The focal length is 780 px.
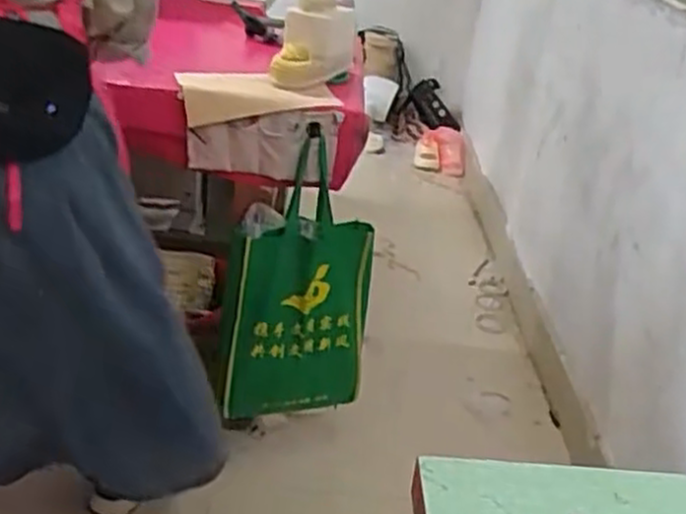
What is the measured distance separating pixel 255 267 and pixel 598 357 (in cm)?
80.9

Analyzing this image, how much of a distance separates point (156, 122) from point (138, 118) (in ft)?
0.122

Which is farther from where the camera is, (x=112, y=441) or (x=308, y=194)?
(x=308, y=194)

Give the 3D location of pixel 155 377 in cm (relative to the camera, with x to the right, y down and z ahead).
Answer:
(-26.7, 17.2, 111.4)

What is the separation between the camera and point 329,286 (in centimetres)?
149.5

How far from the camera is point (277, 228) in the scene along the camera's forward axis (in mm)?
1478

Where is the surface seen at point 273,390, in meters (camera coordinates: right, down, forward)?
(-0.140, 0.270, 1.581)

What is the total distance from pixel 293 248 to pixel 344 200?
1.289 metres

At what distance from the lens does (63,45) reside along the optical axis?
2.999 ft

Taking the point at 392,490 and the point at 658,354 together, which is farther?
the point at 392,490

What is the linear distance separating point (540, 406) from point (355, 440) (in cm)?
50.0

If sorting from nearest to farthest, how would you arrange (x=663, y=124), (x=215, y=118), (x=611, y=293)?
(x=215, y=118)
(x=663, y=124)
(x=611, y=293)

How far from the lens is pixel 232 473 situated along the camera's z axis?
5.448ft

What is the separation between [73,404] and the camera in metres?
1.186

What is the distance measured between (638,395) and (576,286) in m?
0.450

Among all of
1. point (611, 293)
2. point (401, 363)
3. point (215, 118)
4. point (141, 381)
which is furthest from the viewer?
point (401, 363)

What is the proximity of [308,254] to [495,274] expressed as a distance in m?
1.122

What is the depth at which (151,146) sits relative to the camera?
1.460 m

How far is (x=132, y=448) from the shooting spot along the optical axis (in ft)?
4.002

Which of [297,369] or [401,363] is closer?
[297,369]

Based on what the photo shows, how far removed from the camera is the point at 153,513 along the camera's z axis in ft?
5.075

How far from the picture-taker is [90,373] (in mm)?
1140

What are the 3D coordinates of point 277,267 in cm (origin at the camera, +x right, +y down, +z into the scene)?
(-12.6, 2.0, 150.3)
